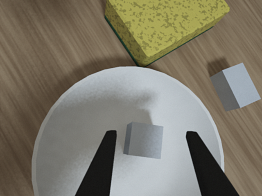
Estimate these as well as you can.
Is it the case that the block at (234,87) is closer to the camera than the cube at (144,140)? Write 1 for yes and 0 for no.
0
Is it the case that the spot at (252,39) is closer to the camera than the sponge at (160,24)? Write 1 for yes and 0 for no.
0
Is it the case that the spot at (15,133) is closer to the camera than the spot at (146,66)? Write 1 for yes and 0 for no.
1
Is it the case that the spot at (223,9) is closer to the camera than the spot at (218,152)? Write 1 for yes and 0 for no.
0
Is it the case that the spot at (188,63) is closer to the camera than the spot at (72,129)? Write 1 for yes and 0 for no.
0
